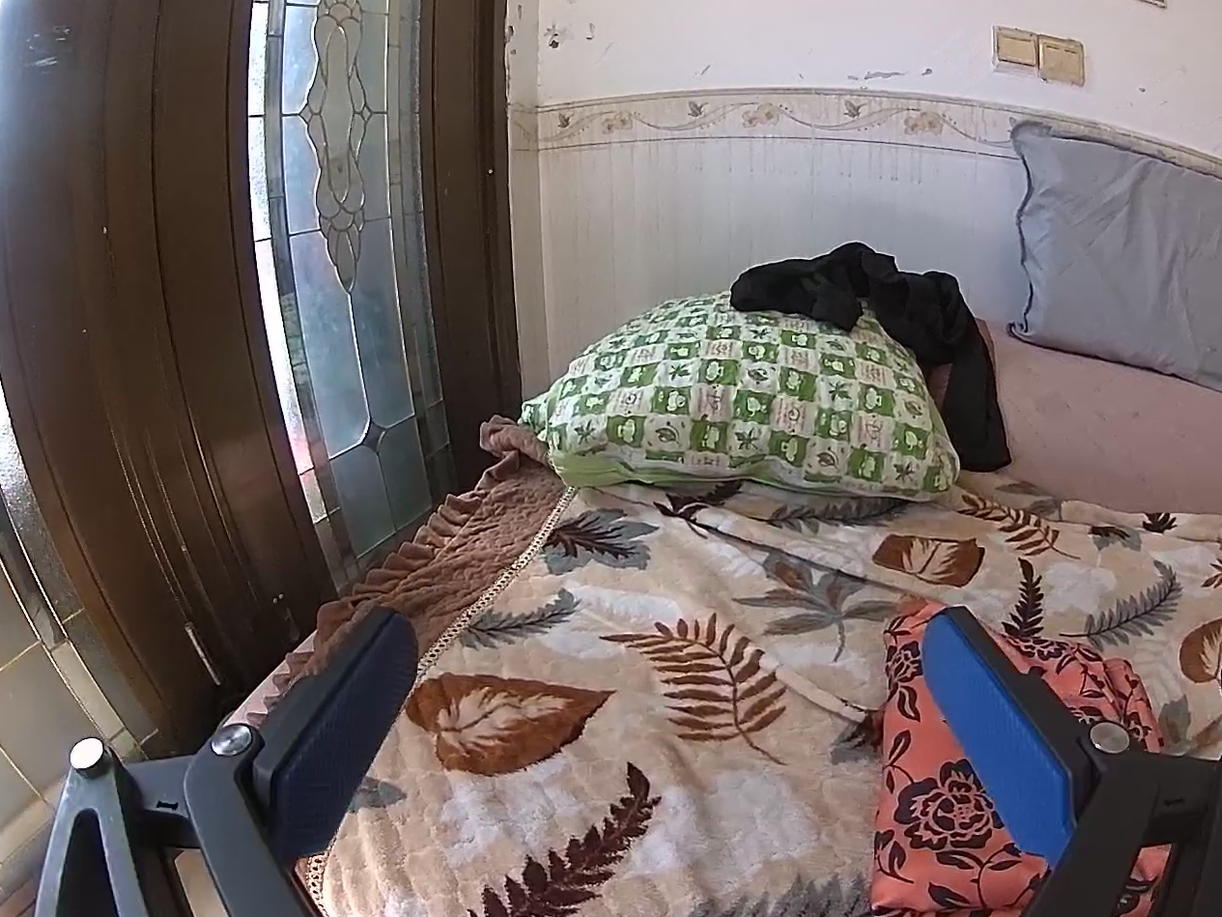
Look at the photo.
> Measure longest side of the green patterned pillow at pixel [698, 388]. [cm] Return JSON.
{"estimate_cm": 47.5}
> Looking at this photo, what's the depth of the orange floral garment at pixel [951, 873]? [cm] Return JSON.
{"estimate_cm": 23.9}
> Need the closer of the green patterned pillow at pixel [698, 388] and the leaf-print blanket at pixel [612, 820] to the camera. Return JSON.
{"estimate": "leaf-print blanket"}
